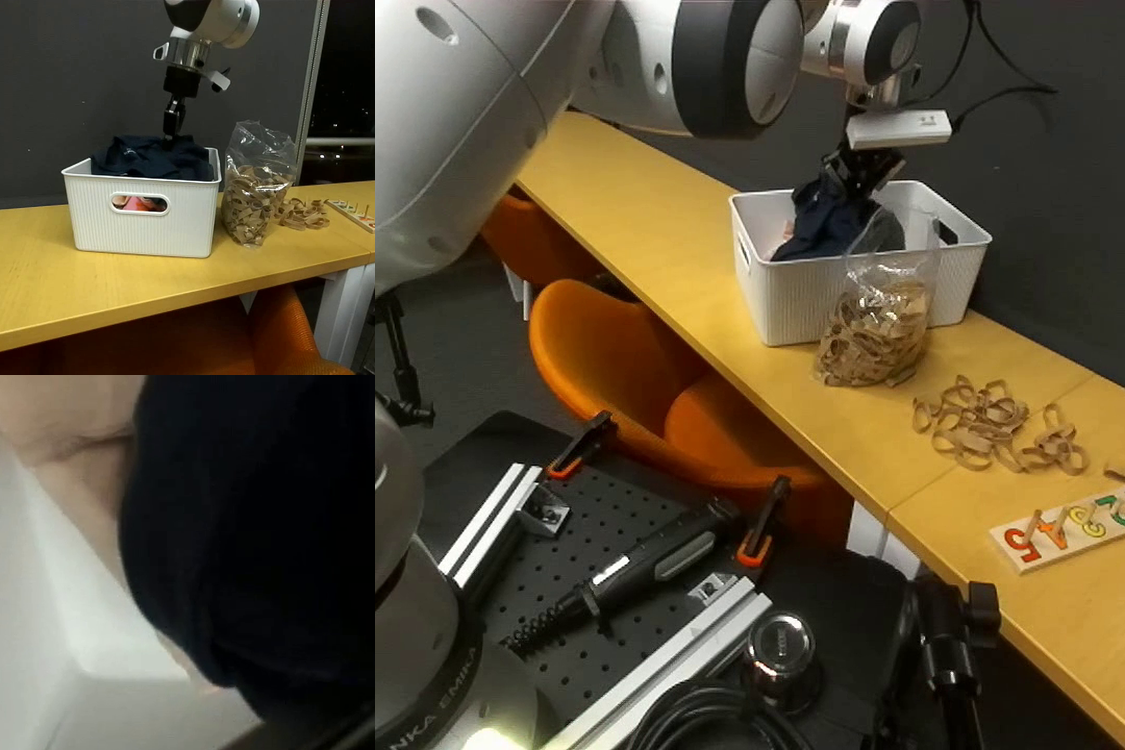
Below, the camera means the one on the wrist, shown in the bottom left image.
[INFO] lens-to-spot at (15, 542) distance: 37 cm
[INFO] farther one between the spot at (76, 467) and the spot at (36, 489): the spot at (36, 489)
[INFO] the spot at (87, 451) range from camera: 32 cm
